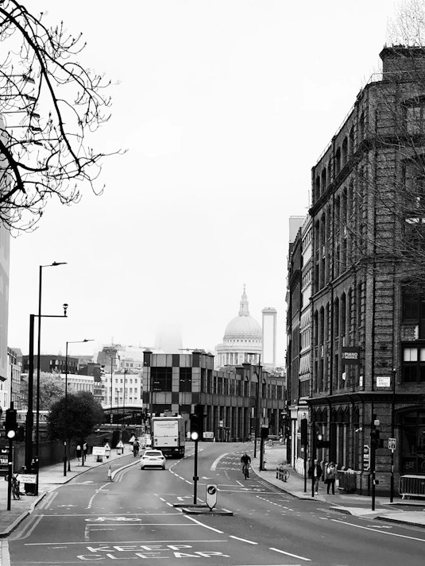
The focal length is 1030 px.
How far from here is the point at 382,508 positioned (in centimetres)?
4368

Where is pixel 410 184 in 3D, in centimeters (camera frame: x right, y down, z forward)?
(753, -374, 3907)

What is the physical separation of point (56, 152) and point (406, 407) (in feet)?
158

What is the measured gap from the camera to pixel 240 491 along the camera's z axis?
55.3 meters

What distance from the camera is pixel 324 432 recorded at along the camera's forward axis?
231 ft

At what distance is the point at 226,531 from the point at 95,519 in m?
6.87

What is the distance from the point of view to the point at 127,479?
211 feet

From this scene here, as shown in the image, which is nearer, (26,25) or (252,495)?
(26,25)

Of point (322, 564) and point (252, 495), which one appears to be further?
point (252, 495)

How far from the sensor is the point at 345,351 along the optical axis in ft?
180

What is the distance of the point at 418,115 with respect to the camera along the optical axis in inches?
1287

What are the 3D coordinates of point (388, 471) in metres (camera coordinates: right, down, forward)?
(9.59, 10.28, 54.99)

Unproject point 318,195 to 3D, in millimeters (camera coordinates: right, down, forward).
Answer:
(8185, -6731, 79611)

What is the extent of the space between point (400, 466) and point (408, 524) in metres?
20.6

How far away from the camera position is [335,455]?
64822 millimetres

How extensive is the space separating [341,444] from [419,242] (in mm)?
35494

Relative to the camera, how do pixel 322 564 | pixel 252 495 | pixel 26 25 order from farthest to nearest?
pixel 252 495
pixel 322 564
pixel 26 25

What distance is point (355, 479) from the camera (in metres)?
55.5

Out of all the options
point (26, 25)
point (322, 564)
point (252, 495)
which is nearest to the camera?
point (26, 25)

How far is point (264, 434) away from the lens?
259 feet

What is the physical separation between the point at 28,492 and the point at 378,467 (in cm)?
1930

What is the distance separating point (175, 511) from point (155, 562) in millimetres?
17661
